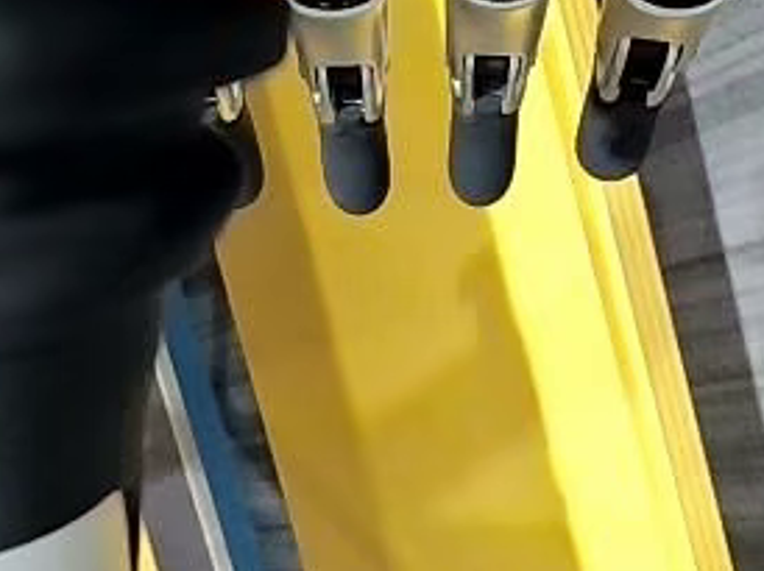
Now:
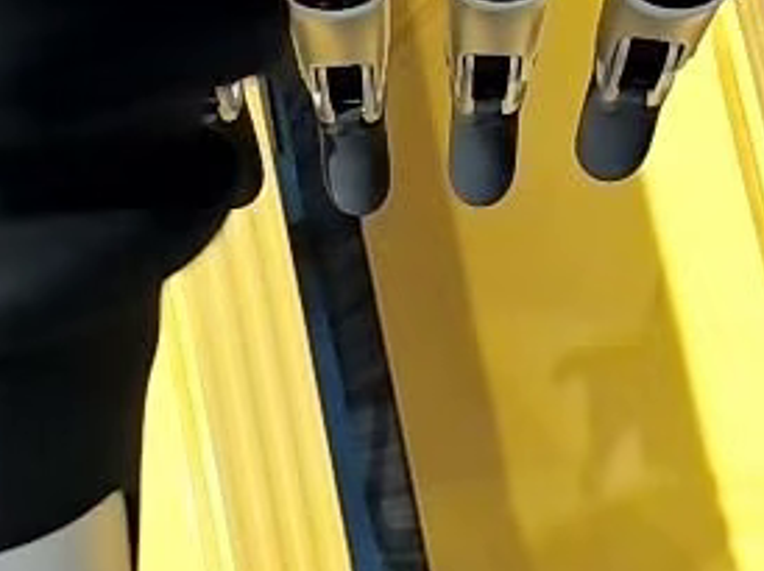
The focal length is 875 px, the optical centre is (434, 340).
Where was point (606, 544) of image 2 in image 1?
[427, 399]
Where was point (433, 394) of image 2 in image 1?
[259, 268]
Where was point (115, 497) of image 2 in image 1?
on the gripper
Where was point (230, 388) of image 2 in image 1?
out of view
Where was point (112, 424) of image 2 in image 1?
on the gripper
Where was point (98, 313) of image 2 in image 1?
on the gripper
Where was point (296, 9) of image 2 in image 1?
on the gripper
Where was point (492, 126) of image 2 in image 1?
on the gripper
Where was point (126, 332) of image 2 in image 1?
on the gripper
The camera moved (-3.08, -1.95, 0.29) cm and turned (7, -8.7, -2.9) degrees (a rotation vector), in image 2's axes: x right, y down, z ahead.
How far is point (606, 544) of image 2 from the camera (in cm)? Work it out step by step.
Match in image 1: (427, 399)
Lens distortion: small
Without the rotation = (427, 399) rotated by (-7, 8.7, 2.9) degrees = (556, 512)
Disparity in x = 556 - 606 = -50 px
Pixels from centre = 556 - 434 = 122 px
Depth = (focal length * move right - pixels from centre * move ahead) / disparity = (875 * (-3.08) - 122 * 0.29) / (-50) = (-2695 - 35.38) / (-50) = -2730.38 / (-50) = 54.6 cm
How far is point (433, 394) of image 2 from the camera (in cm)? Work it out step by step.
Match in image 1: (259, 268)
Lens distortion: small
Without the rotation = (259, 268) rotated by (-7, 8.7, 2.9) degrees = (396, 370)
Disparity in x = 396 - 433 = -37 px
Pixels from centre = 396 - 434 = -38 px
Depth = (focal length * move right - pixels from centre * move ahead) / disparity = (875 * (-3.08) - (-38) * 0.29) / (-37) = (-2695 - (-11.02)) / (-37) = -2683.98 / (-37) = 72.5 cm
